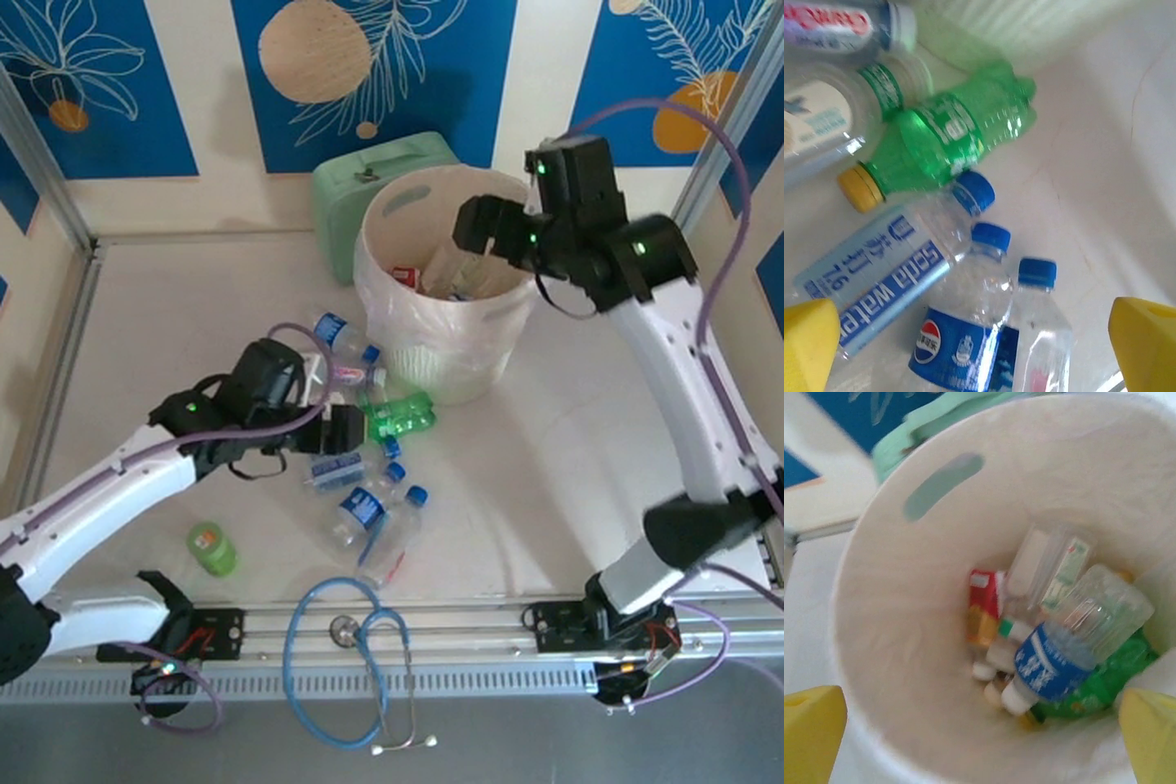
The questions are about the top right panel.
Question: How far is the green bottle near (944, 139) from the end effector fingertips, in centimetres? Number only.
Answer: 13.3

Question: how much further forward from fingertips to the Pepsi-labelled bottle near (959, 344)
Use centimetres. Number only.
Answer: 7.2

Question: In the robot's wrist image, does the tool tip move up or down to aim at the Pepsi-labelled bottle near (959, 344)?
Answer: down

